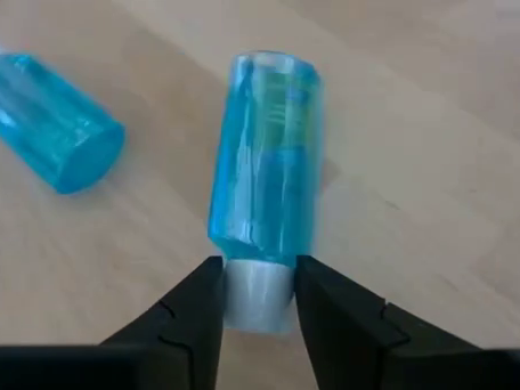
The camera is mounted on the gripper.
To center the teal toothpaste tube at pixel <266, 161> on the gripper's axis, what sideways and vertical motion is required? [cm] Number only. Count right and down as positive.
0.2, -3.0

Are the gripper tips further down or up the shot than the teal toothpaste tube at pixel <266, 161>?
Down

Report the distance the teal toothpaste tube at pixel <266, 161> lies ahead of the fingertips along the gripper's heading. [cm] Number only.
1.1

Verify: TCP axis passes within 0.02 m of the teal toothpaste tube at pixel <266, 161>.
No

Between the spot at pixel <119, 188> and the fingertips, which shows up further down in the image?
The fingertips

